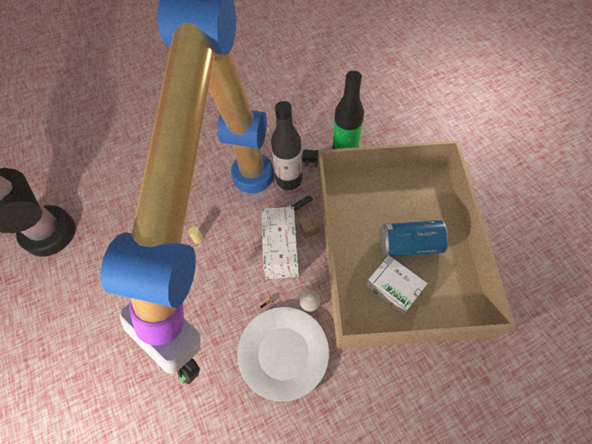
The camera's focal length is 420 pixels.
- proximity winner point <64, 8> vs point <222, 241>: Point <222, 241>
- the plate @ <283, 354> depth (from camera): 769 millimetres
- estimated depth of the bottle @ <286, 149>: 812 millimetres
